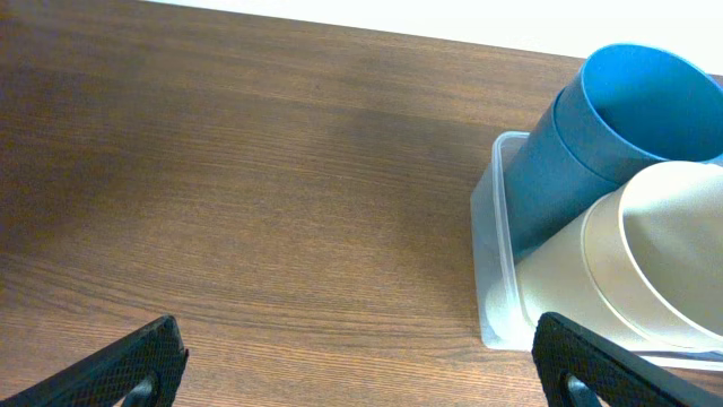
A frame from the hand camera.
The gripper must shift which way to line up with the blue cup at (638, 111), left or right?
Right, I think.

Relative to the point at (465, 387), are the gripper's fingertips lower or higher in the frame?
The gripper's fingertips are higher in the frame.

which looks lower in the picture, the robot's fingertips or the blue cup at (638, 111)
In the picture, the robot's fingertips appear lower than the blue cup at (638, 111).

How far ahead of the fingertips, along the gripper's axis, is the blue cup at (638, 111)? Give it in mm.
197 mm from the fingertips.

